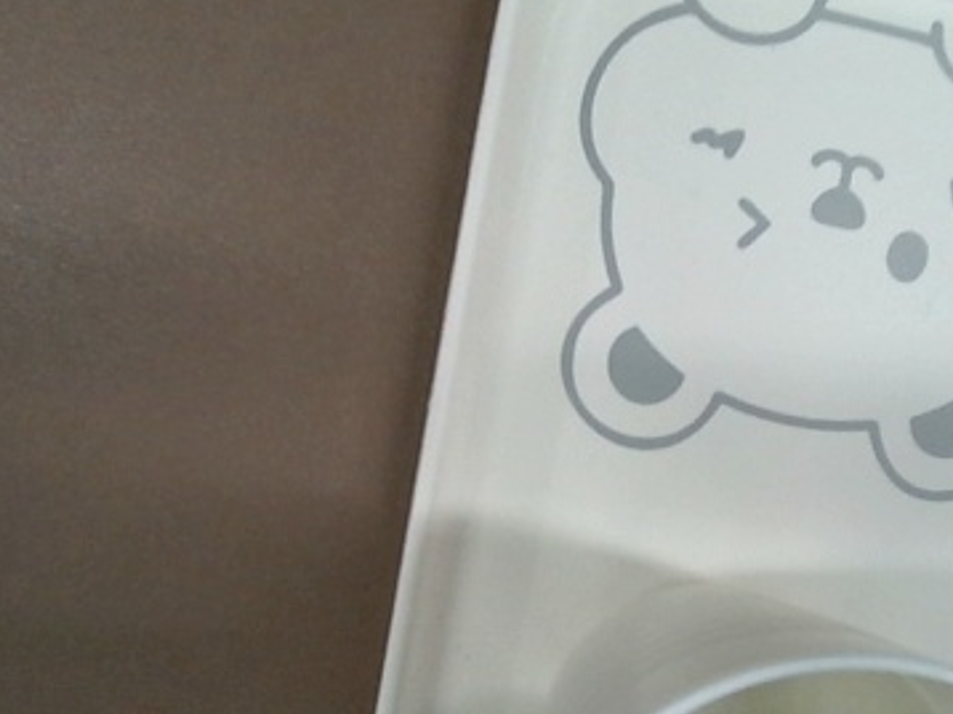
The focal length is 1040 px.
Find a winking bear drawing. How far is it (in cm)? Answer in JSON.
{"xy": [842, 222], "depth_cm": 19.9}
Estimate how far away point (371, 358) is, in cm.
19.6
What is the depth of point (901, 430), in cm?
20.6
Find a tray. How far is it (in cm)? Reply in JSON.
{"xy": [949, 289], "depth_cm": 20.3}
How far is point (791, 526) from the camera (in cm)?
20.6
